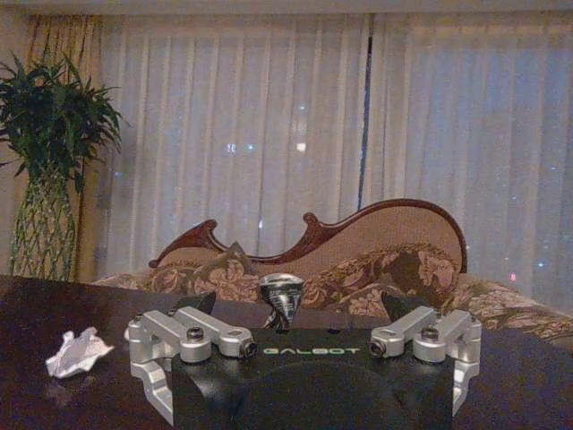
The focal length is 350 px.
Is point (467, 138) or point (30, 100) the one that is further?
point (467, 138)

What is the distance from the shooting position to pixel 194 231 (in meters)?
2.03

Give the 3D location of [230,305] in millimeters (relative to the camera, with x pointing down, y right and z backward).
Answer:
(161, -95, -636)

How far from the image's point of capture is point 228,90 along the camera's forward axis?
2.62 metres

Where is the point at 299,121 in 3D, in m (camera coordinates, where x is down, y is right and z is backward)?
(-0.694, 0.121, -2.538)

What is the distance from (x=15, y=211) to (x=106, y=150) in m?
0.84

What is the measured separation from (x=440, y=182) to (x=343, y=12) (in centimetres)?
133.8

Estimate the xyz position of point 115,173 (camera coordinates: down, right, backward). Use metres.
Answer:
(-0.345, -1.315, -2.748)

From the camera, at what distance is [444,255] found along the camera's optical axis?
5.209 feet

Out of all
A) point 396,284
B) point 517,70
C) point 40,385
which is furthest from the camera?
point 517,70

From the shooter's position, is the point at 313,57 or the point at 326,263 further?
the point at 313,57

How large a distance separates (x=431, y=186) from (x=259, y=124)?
51.44 inches

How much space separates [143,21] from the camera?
8.899ft

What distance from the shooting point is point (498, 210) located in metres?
2.37

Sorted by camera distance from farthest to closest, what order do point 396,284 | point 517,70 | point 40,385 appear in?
1. point 517,70
2. point 396,284
3. point 40,385

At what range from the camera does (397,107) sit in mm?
2476

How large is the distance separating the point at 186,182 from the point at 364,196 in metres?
1.33

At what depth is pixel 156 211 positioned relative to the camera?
2.70 metres

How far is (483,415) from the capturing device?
0.34m

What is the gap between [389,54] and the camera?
249.0cm

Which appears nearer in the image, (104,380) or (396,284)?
(104,380)

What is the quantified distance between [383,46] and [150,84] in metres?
1.77

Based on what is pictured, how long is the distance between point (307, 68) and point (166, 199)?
1.44 m
